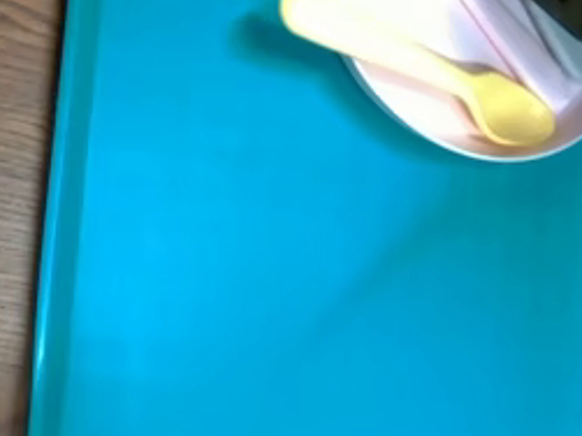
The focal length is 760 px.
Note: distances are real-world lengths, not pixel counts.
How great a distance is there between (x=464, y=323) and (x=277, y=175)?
122mm

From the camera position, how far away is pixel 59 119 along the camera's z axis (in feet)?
0.974

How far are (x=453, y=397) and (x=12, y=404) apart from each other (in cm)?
21.3

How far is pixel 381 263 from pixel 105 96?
0.150m

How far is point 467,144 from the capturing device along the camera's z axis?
376 mm

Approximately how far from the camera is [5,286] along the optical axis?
11.53 inches

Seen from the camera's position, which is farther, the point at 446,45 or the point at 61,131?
the point at 446,45

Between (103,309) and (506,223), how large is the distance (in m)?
0.210

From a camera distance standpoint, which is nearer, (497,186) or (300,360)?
(300,360)

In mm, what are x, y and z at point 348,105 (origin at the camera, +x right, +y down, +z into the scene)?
(25, -52, 369)

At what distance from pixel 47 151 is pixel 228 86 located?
8.7 centimetres

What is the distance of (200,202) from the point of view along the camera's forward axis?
0.332m

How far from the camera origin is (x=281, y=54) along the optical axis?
0.356m

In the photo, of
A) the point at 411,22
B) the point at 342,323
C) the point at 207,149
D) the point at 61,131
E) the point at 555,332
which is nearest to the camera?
the point at 61,131

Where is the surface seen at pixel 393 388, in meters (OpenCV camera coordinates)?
(0.047, 0.082, 0.367)

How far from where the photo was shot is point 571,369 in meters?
0.414

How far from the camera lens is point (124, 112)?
0.320 meters

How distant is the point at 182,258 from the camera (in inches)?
12.84

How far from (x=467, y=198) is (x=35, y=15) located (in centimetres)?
22.2

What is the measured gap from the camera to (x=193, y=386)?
0.323 meters

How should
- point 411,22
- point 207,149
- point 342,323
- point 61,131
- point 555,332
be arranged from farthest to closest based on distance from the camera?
point 555,332 > point 411,22 > point 342,323 > point 207,149 > point 61,131

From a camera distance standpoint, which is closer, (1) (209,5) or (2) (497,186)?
(1) (209,5)

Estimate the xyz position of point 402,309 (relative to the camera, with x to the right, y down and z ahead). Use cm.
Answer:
(5.1, 4.4, 37.3)
